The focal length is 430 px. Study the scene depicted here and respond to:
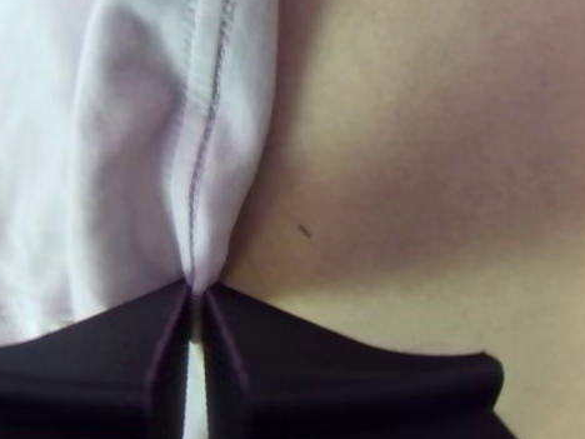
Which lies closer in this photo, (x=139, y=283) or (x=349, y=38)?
(x=349, y=38)

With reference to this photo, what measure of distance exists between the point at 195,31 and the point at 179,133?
0.92 inches

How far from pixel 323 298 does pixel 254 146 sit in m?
0.044

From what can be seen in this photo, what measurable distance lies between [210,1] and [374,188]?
5.5 cm

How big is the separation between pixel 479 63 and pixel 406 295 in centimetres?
5.9

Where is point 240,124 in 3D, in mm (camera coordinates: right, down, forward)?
(-11, -20, 89)

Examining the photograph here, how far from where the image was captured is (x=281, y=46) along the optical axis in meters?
0.088

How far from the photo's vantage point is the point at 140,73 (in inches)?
3.40

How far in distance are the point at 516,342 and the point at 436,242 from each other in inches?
1.72

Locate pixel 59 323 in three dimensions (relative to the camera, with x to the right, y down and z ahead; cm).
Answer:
(-7.5, 3.6, 12.4)

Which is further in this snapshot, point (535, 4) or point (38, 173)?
point (38, 173)

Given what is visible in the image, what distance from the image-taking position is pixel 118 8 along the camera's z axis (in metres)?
0.080

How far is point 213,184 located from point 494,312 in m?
0.082

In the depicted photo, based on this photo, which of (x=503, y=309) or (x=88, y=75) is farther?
(x=503, y=309)

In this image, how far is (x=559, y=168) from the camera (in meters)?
0.090

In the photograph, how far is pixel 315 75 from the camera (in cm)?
9.0

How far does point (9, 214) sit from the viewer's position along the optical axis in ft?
0.363

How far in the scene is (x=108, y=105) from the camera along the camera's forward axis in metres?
0.087

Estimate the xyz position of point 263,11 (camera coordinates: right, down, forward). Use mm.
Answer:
(-5, -42, 80)

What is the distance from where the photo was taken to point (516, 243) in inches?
3.87

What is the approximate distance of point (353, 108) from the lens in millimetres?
92
